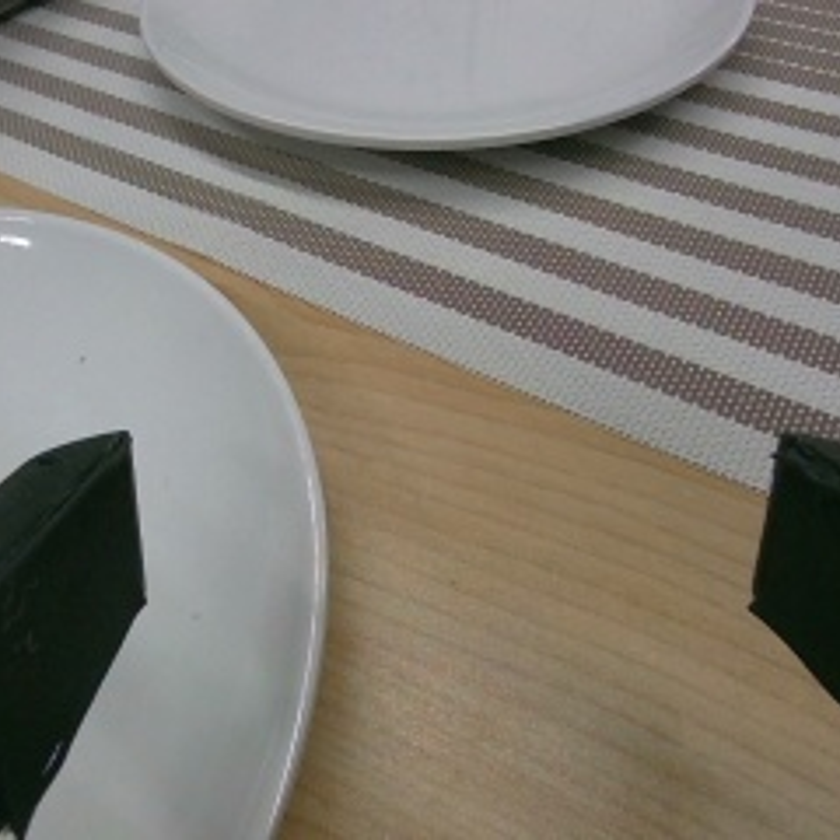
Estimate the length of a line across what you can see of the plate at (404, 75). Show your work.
Actual span: about 15.0 cm
Edges: (169, 75), (701, 75)
Apparent span = 701 - 169 = 532 px
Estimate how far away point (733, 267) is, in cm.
18.7
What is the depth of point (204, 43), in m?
0.251
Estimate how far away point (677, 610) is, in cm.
13.7
